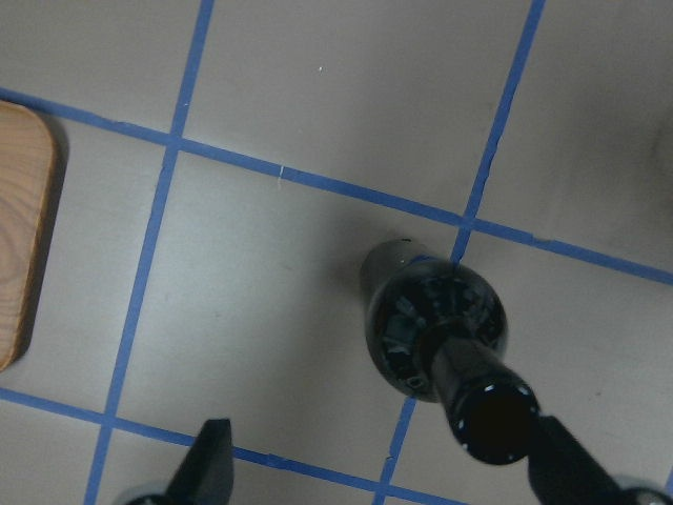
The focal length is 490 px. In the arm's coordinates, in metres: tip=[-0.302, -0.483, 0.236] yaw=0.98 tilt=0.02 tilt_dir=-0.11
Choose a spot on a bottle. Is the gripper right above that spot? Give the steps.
Bottle: pixel (435, 323)
Going straight down, the gripper lands at: (352, 288)
Gap right in the image ~ 0.031 m
Gap up in the image ~ 0.018 m (as if seen from straight overhead; perspective puts the point's pixel below the landing spot)
Image right, in the arm's axes = (cos(yaw), sin(yaw)) = (cos(0.98), sin(0.98)) = (0.557, 0.830)
Image up, in the arm's axes = (-sin(yaw), cos(yaw)) = (-0.830, 0.557)
Move = gap right * image right + gap up * image up = 0.031 * (0.557, 0.830) + 0.018 * (-0.830, 0.557) = (0.002, 0.036) m
Target = tip + move = (-0.302, -0.483) + (0.002, 0.036) = (-0.300, -0.447) m
Distance to move = sqrt(0.002**2 + 0.036**2) = 0.036 m
Lined up (within 0.02 m)? 0.036 >= 0.02, so no
